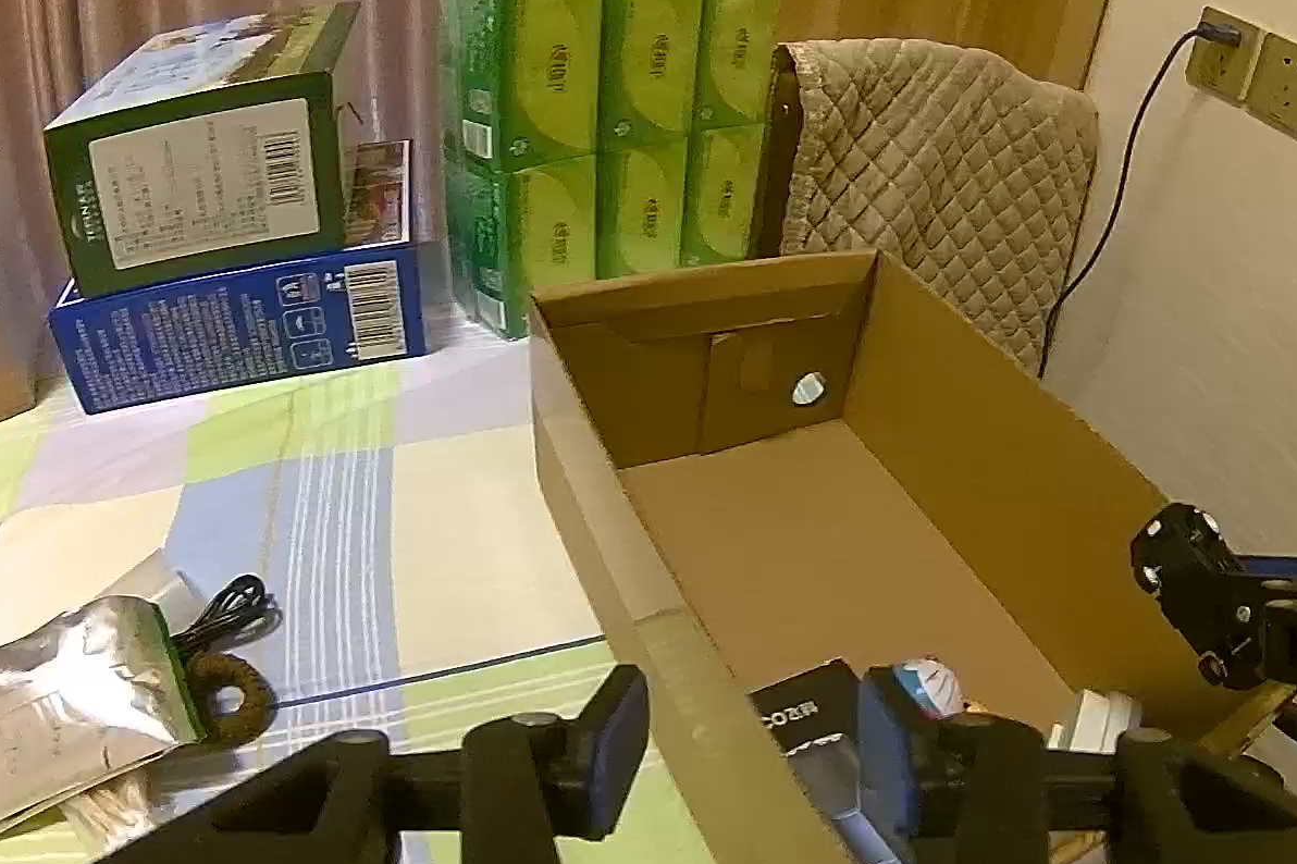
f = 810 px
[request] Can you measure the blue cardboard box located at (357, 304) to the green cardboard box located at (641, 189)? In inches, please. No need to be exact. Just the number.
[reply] 9
